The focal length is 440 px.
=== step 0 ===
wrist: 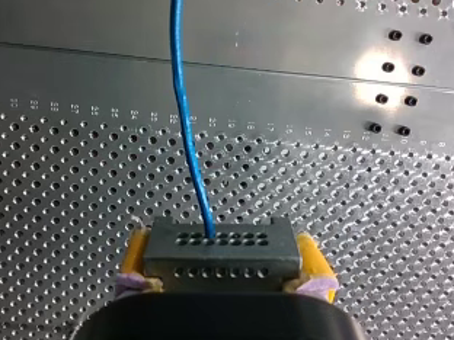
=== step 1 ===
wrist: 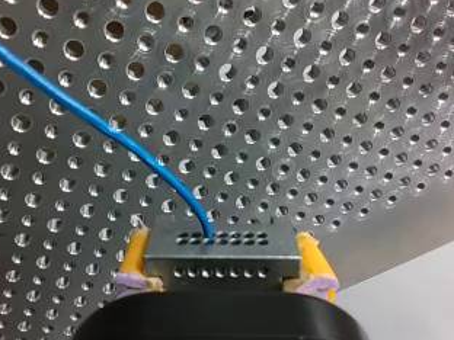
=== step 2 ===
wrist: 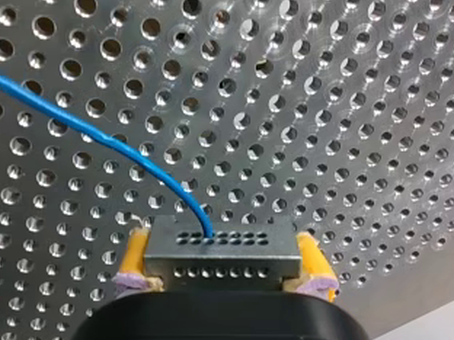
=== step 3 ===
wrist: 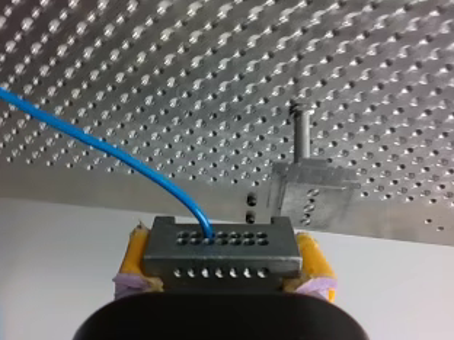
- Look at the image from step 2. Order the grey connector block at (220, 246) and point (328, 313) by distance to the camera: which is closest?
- Point (328, 313)
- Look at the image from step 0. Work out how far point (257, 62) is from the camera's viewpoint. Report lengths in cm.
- About 43.4 cm
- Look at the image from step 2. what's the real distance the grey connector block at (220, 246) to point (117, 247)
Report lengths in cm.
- About 14.5 cm
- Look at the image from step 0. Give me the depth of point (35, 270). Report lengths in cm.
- About 49.2 cm
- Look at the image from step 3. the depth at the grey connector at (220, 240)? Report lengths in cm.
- About 11.9 cm
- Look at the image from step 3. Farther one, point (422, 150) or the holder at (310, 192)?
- Point (422, 150)
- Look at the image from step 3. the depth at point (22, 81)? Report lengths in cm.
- About 35.0 cm
